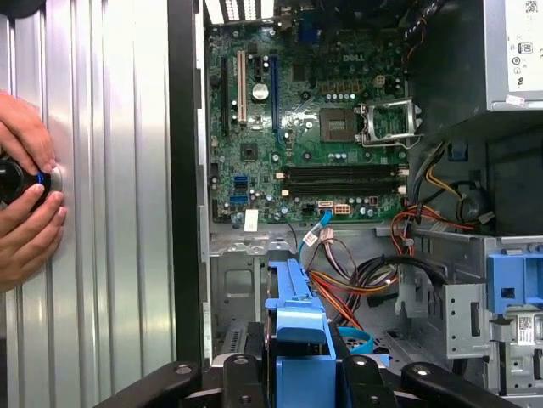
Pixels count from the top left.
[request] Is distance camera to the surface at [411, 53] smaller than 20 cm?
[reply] nope
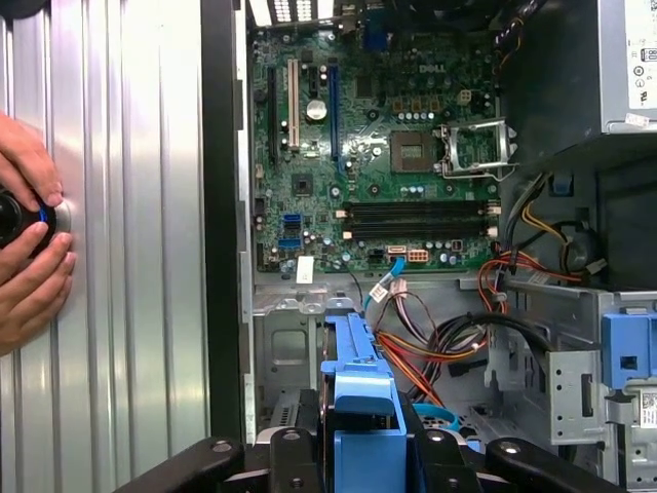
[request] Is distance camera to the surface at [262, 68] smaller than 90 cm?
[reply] yep
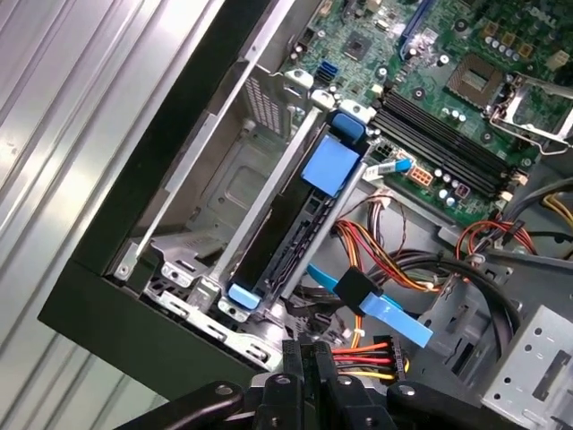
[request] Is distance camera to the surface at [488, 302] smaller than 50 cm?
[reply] yep
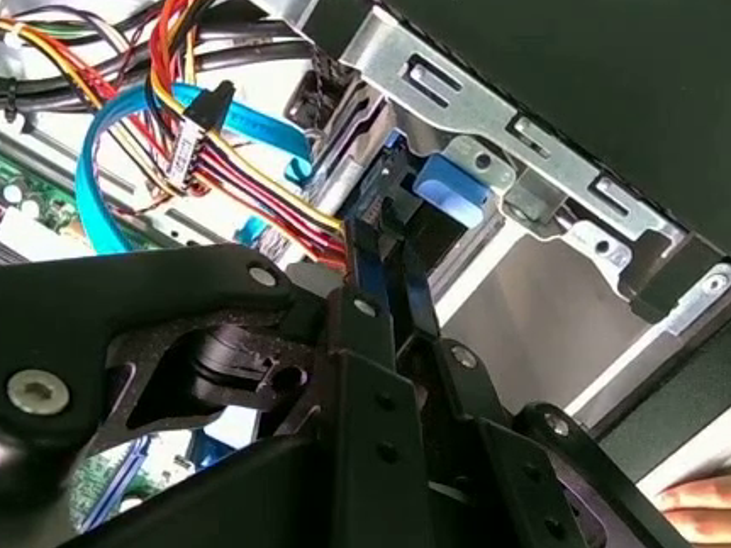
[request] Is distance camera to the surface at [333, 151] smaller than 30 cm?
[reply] yep
